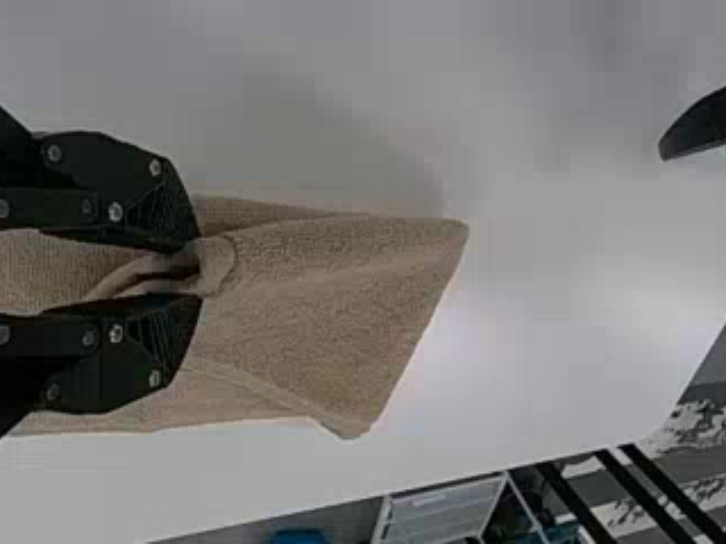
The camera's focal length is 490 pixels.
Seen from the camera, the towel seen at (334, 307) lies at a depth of 31.5 centimetres.
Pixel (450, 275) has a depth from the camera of 32.6 centimetres.
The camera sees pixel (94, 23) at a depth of 22.0 centimetres.
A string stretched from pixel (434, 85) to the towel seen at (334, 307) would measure 14.8 centimetres.
